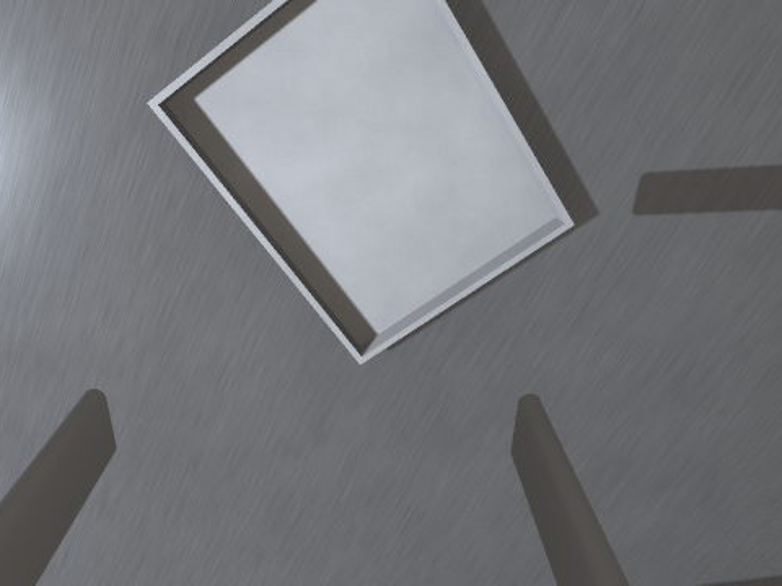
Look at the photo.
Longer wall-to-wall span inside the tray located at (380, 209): 14.2 cm
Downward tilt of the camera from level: 68 degrees
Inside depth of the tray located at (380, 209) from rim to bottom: 1.2 cm
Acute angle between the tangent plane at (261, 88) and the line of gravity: 90 degrees
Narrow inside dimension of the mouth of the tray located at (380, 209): 11.2 cm
